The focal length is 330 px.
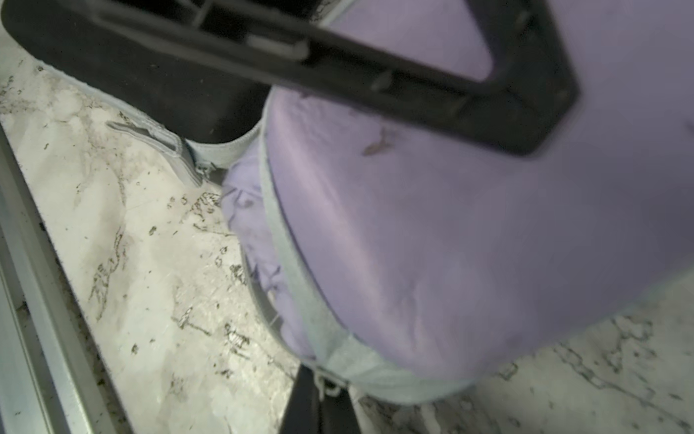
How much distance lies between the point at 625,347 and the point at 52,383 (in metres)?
0.23

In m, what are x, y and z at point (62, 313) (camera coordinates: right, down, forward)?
(-0.150, 0.047, 0.166)

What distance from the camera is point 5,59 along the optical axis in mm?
253

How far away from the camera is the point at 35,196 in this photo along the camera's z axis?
196 mm

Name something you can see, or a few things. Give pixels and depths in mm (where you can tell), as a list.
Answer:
- lavender case [526, 238]
- marble desk [166, 289]: 153 mm
- black case [124, 74]

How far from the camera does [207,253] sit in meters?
0.15

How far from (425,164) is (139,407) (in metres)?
0.15

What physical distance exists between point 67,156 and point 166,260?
0.12 metres

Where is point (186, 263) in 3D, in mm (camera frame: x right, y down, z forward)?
(-77, 20, 155)

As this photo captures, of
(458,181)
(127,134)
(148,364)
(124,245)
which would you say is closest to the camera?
(458,181)

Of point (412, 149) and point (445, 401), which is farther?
point (445, 401)

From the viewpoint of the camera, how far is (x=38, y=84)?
0.23 metres

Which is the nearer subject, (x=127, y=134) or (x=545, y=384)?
(x=545, y=384)

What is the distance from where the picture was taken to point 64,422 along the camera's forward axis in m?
0.15

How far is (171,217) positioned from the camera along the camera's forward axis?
16.4 centimetres

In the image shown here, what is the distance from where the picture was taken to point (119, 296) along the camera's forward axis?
15.9 cm

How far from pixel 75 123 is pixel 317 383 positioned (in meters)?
0.23

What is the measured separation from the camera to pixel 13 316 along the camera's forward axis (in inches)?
6.73
